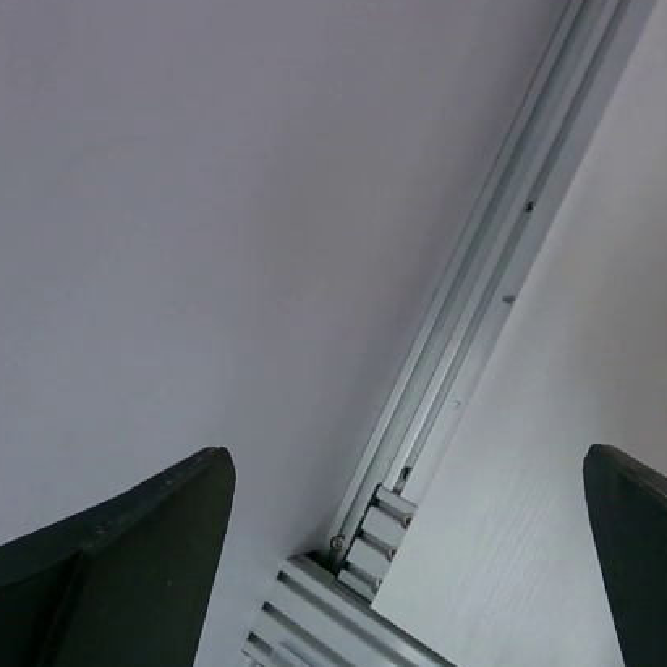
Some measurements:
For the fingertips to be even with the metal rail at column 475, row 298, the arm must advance 30.0 centimeters.
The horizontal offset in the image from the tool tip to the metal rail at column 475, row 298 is 5.5 centimeters to the right.
